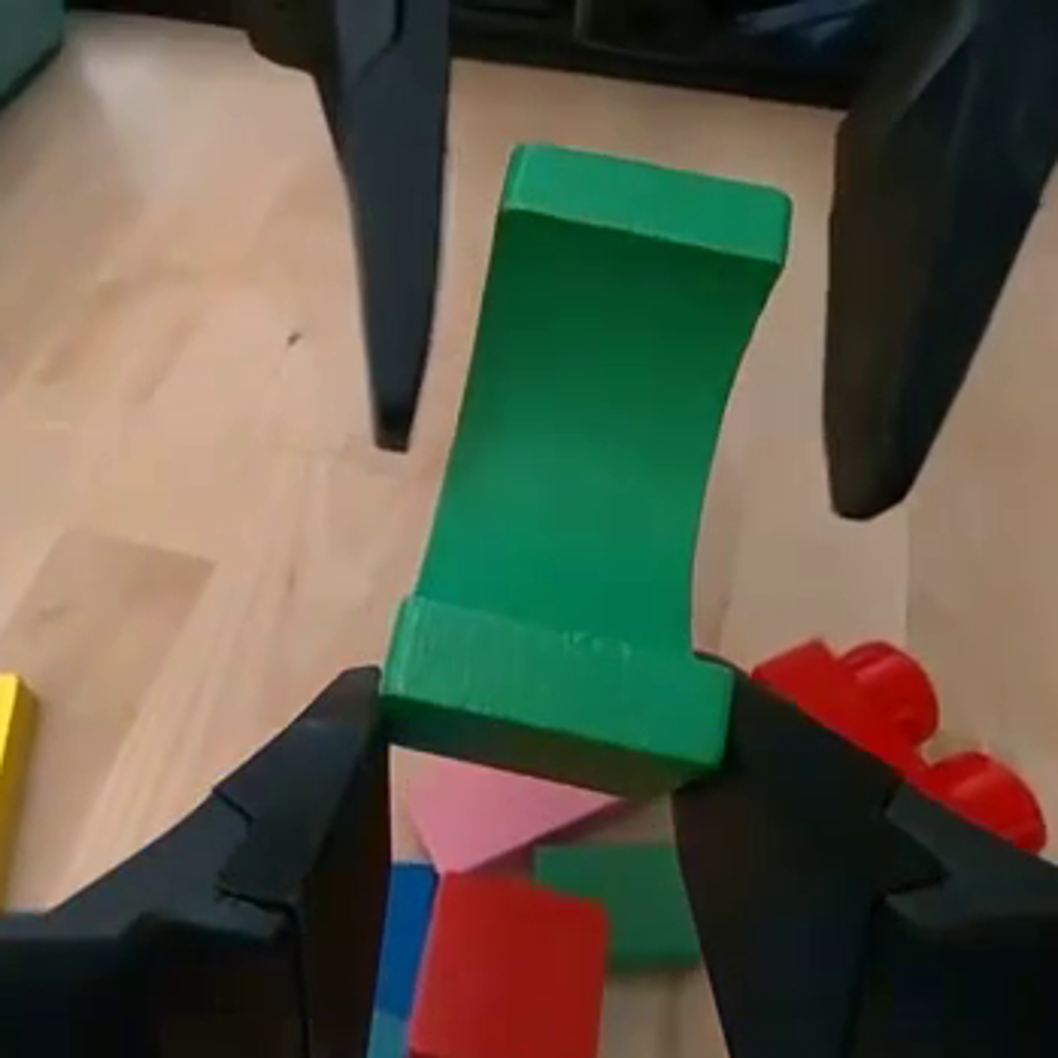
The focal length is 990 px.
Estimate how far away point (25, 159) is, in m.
0.40
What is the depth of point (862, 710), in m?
0.21
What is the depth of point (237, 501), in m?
0.29
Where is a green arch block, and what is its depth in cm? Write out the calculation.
Location: (586, 501)
Opposite edges: (542, 775), (658, 168)
Size in the image = sqrt((658 - 542)**2 + (775 - 168)**2) = 618 px
Real size ~ 6.2 cm
Distance = focal length * real size / size in the image = 990 * 6.2 / 618 = 9.9 cm
